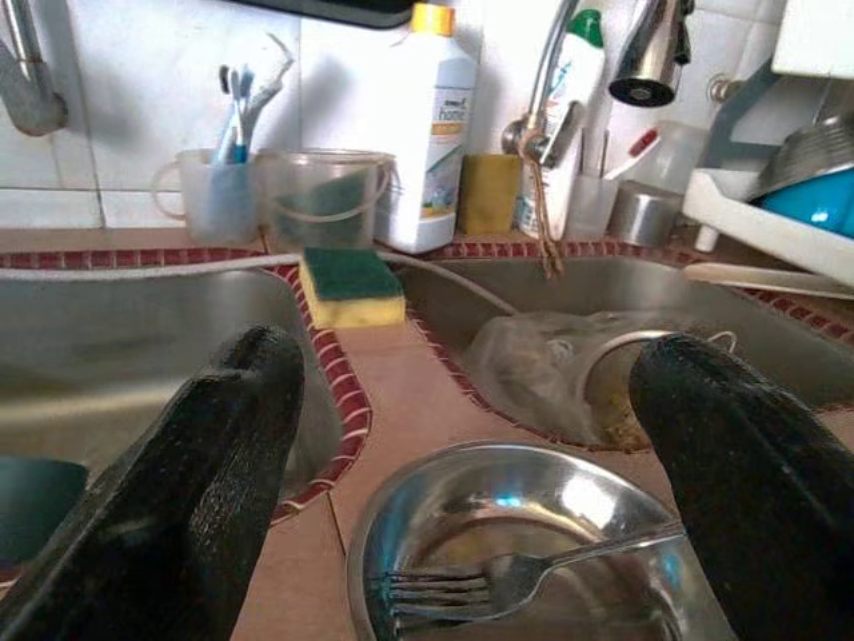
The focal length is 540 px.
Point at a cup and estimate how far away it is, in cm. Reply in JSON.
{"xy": [218, 192], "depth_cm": 48.1}
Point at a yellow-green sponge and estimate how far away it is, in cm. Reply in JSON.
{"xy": [351, 290], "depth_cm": 39.8}
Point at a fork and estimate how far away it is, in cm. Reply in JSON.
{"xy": [487, 590], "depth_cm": 20.8}
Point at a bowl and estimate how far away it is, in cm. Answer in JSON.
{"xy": [475, 501], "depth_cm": 23.4}
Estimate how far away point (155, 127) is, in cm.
49.4
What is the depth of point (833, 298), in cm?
56.7
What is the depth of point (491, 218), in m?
0.63
